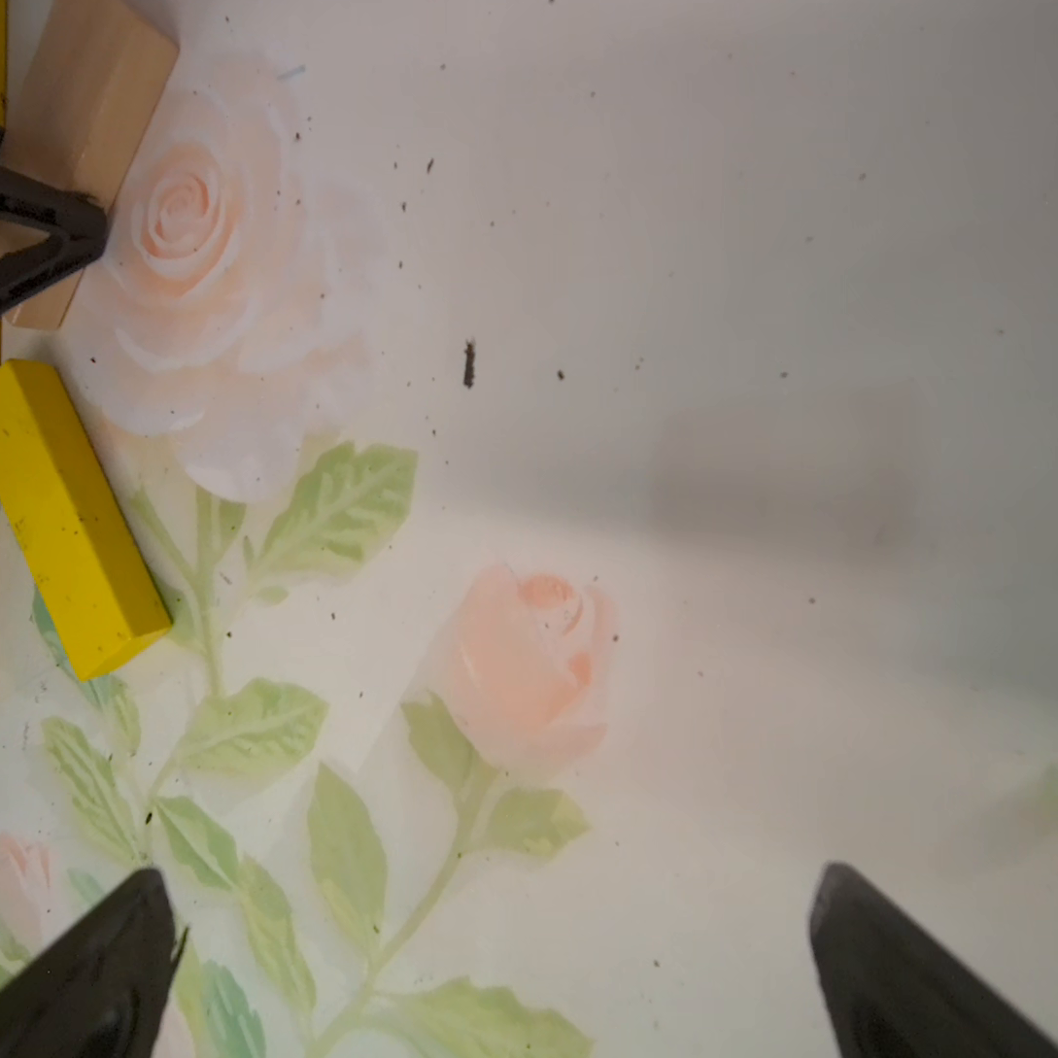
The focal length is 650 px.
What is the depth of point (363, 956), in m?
0.189
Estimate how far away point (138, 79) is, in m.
0.187
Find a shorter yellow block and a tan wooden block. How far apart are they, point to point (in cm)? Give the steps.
Shorter yellow block: pixel (75, 538), depth ~ 19.7 cm
Tan wooden block: pixel (82, 106), depth ~ 18.8 cm
Gap across the image ~ 11.7 cm
Depth gap = 19.7 - 18.8 = 0.9 cm
Straight-line distance = sqrt(gap across the image**2 + depth gap**2) = sqrt(11.7**2 + 0.9**2) = 11.7 cm
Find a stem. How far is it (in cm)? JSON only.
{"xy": [347, 1020], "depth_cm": 19.3}
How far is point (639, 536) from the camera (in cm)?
14.8
